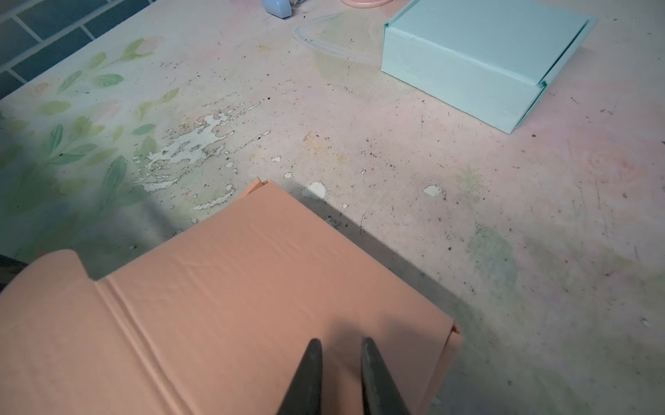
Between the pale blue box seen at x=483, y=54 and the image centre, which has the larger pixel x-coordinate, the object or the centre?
the object
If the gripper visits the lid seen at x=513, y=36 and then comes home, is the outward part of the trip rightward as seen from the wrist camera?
yes
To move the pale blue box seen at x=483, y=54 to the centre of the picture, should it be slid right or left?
left
